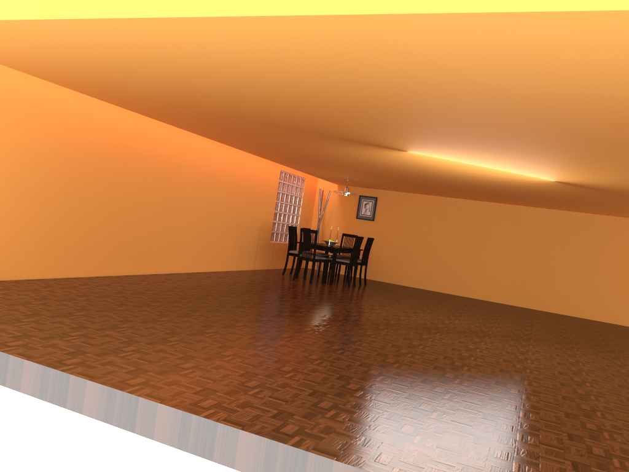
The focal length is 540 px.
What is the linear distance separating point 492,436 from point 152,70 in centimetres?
292

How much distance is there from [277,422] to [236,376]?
2.11 ft

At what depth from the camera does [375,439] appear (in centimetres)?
236

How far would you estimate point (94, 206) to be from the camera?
5.61 metres

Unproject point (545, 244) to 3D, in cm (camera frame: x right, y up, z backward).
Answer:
(389, -14, -919)

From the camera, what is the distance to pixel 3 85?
4516 mm

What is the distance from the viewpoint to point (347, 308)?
616 cm

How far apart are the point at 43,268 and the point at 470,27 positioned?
453cm

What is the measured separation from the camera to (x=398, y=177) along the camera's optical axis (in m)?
7.79

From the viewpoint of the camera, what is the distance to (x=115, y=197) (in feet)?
19.2

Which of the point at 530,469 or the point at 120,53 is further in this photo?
the point at 120,53

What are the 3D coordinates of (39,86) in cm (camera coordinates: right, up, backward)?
(-244, 132, -483)

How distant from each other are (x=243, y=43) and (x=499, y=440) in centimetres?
227

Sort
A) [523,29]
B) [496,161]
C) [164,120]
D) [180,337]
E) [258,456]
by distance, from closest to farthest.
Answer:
[523,29] → [258,456] → [180,337] → [496,161] → [164,120]

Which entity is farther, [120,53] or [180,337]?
[180,337]

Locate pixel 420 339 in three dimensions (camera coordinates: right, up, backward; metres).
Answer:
(0.95, -0.93, -4.88)

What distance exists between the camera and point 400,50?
8.06 ft

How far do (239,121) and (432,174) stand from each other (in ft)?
9.27

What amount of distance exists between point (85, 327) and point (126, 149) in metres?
2.87

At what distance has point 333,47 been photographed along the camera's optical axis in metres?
2.55

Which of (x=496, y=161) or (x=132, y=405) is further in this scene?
(x=496, y=161)

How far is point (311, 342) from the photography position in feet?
13.4

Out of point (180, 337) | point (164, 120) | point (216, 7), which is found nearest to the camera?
point (216, 7)
